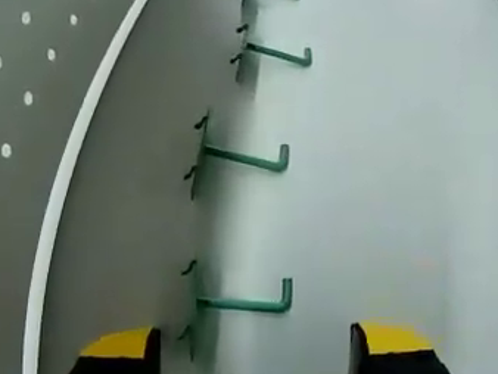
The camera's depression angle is 69°.
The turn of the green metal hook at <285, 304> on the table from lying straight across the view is 1°.
